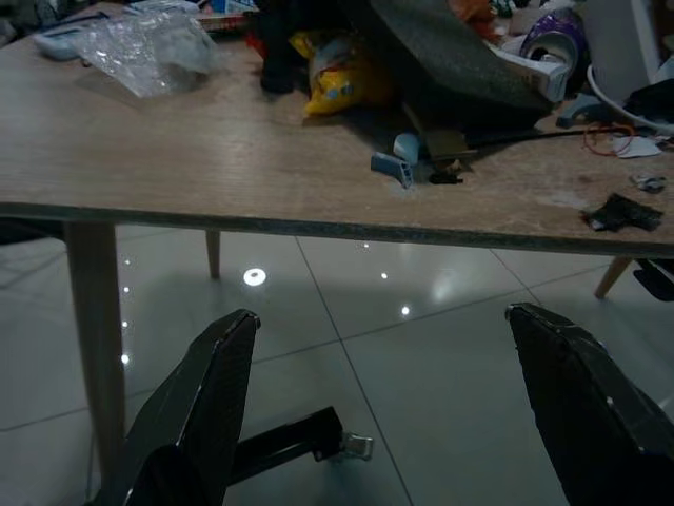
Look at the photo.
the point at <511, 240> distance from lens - 22.9 cm
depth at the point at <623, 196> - 26.0 cm
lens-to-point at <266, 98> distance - 35.4 cm
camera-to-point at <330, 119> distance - 32.7 cm
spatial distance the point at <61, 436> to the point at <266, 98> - 90.7 cm
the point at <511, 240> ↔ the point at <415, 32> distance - 16.6 cm
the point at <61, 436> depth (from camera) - 88.4 cm
